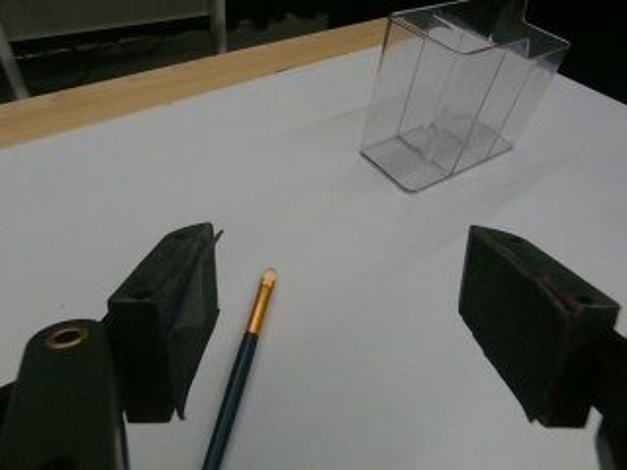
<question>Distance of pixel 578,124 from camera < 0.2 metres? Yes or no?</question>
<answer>no</answer>
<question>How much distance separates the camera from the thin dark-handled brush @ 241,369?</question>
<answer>The depth is 0.196 metres.</answer>
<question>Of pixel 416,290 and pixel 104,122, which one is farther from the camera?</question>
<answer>Pixel 104,122, by depth.</answer>
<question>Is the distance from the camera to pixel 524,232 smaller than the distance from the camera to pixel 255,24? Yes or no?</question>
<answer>yes</answer>
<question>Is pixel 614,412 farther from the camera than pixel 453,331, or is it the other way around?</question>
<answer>That would be pixel 453,331.</answer>
